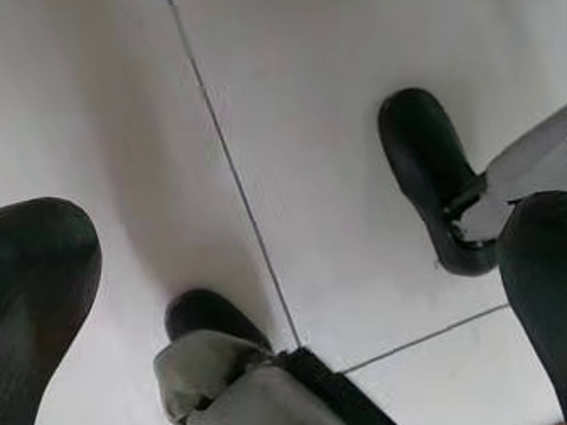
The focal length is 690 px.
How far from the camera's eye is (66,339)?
0.091 m

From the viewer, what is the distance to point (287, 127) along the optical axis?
631mm

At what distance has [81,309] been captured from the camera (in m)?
0.096

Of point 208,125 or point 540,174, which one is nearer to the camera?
point 540,174

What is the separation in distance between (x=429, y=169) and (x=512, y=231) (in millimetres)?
540

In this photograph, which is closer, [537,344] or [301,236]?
[537,344]

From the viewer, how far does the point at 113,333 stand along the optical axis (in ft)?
2.005

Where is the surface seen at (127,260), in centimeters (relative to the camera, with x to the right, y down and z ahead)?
(-14.2, 4.3, 60.9)

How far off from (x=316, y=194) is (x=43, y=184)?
0.249 m

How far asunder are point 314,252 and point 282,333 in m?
0.082

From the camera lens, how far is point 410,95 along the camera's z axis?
63.9cm

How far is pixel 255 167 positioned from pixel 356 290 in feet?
0.502

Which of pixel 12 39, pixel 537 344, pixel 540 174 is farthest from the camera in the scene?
pixel 12 39

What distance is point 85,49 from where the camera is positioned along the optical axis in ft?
1.929

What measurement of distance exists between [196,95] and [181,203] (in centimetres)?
9.9

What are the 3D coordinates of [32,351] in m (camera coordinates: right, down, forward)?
(-0.029, 0.016, 0.078)

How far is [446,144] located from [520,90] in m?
0.107

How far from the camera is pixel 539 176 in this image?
1.492 ft

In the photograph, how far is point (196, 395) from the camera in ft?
1.050

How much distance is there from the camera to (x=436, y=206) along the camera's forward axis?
63.5 centimetres

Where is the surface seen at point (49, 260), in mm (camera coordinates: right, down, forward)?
(-29, 6, 83)

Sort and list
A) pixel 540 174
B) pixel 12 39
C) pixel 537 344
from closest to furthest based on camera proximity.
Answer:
pixel 537 344 → pixel 540 174 → pixel 12 39

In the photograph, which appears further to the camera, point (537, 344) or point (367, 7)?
point (367, 7)
